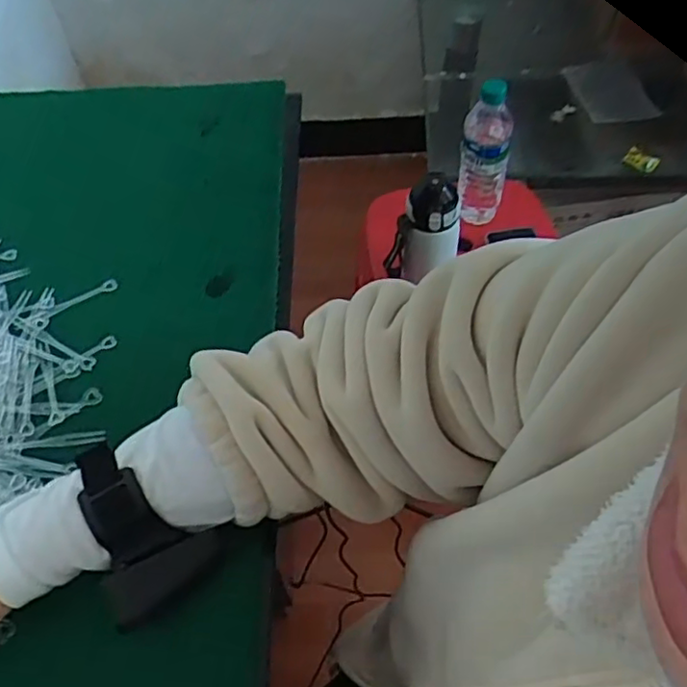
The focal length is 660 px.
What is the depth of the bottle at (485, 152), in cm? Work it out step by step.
Edges: (496, 79), (474, 225)
True size ≈ 21.2 cm
Apparent size = √((496 - 474)² + (225 - 79)²) = 148 px
Depth = focal length · true size / apparent size = 660 · 21.2 / 148 = 94.5 cm
